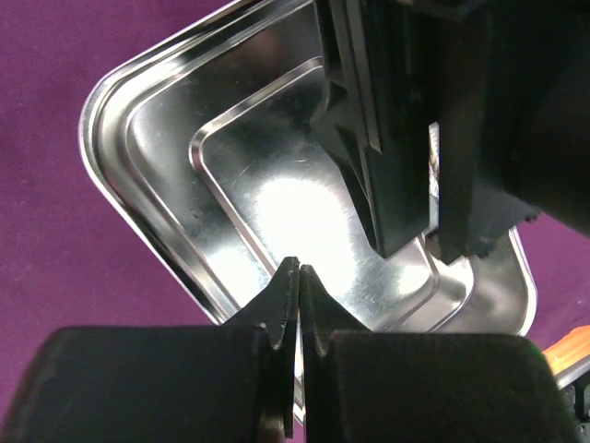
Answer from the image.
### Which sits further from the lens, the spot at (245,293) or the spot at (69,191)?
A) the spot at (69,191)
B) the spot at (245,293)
B) the spot at (245,293)

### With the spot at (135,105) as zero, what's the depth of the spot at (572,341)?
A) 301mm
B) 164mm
B) 164mm

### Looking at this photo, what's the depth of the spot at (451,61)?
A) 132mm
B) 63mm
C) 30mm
B) 63mm

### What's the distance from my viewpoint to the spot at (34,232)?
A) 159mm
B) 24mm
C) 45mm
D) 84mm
A) 159mm

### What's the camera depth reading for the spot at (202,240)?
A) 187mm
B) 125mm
A) 187mm

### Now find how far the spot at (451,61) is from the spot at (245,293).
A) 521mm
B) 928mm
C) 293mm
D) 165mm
D) 165mm

